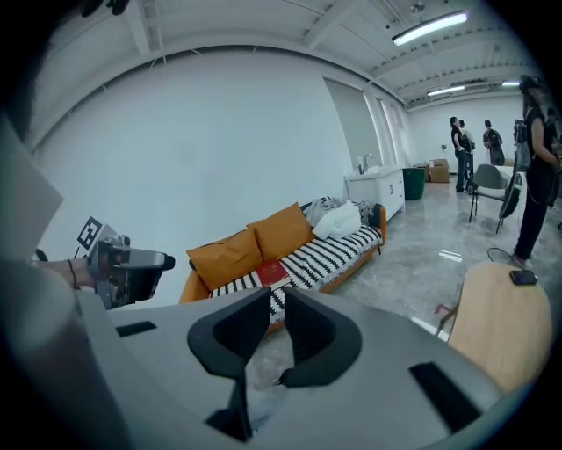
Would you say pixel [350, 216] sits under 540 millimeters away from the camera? no
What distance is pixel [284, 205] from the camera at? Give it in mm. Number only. 1260
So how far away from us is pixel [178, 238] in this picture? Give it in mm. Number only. 870
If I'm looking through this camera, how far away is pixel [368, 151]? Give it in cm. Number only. 210.3
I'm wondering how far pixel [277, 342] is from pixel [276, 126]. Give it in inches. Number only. 70.5
